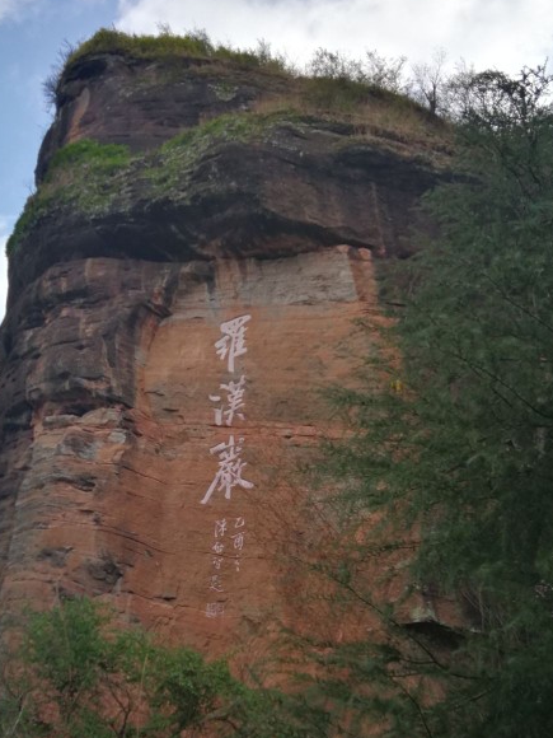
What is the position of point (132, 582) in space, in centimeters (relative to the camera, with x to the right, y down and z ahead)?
(-145, 215, 1058)

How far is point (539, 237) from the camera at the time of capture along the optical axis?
23.4 feet

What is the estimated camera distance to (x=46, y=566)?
34.3 feet

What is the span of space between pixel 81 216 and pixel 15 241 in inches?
67.0

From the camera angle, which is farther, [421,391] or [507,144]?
[507,144]

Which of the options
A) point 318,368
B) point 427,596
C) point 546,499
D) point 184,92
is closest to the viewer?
point 546,499

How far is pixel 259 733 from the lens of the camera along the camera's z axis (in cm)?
529

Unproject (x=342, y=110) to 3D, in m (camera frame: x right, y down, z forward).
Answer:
(0.94, -3.66, 15.09)

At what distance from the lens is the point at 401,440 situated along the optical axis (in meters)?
6.95

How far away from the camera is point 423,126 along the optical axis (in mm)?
15280

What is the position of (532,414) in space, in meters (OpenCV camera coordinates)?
(1.36, 0.24, 5.60)

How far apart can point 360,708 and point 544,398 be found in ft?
6.22

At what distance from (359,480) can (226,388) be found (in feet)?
13.9

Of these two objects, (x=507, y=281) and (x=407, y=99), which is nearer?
(x=507, y=281)

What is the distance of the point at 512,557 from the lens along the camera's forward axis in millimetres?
5253

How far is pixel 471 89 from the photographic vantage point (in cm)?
1278

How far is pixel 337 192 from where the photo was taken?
1351cm

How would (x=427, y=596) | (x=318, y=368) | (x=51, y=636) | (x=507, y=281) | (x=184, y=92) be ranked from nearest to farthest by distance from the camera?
(x=507, y=281) → (x=51, y=636) → (x=427, y=596) → (x=318, y=368) → (x=184, y=92)

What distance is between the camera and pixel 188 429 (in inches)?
467

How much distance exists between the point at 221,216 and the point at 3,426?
12.1 feet

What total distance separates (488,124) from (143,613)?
609 centimetres

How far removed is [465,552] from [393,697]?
0.83m

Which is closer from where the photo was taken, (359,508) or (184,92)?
(359,508)
